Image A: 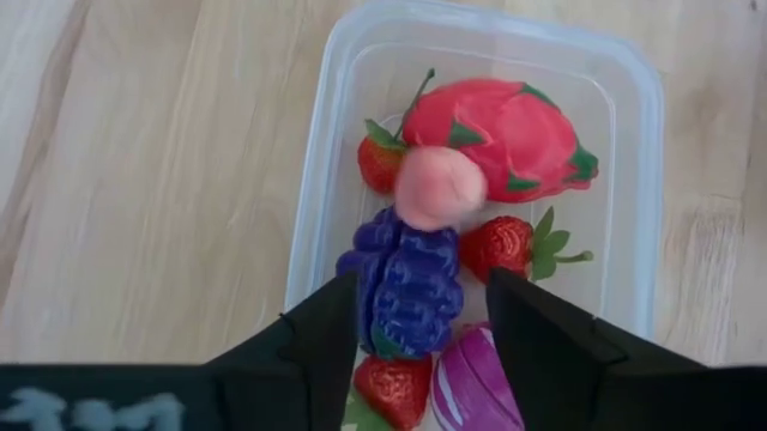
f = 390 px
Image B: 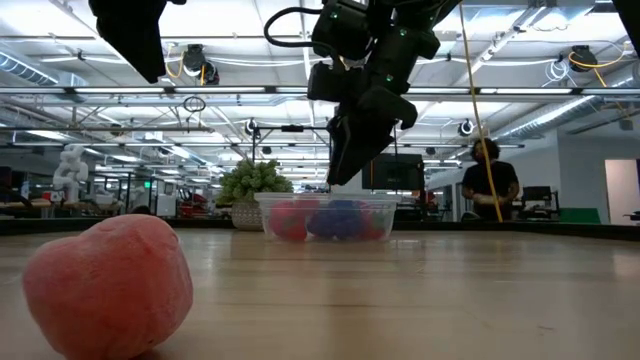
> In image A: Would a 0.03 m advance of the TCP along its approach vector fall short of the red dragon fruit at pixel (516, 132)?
Yes
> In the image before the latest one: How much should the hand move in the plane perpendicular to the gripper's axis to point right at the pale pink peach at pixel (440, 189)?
Right by 0.008 m; up by 0.019 m
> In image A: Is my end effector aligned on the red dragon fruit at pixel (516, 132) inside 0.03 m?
No
